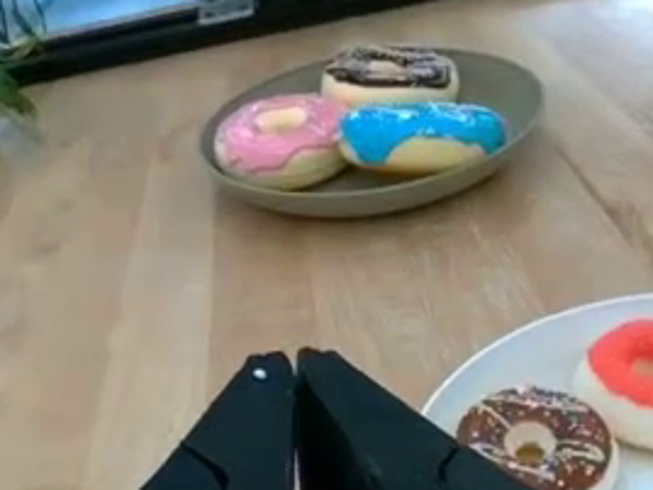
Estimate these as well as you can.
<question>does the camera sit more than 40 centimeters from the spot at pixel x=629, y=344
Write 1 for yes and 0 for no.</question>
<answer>0</answer>
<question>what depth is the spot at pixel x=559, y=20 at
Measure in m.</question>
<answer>0.606 meters</answer>
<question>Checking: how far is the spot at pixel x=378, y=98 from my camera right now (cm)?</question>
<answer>45.2 centimeters</answer>
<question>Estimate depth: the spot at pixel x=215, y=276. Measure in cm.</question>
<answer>38.9 centimeters</answer>
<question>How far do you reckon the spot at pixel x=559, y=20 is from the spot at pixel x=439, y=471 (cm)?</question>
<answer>58.6 centimeters</answer>
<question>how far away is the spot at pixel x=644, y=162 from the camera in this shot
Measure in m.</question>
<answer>0.423 meters</answer>
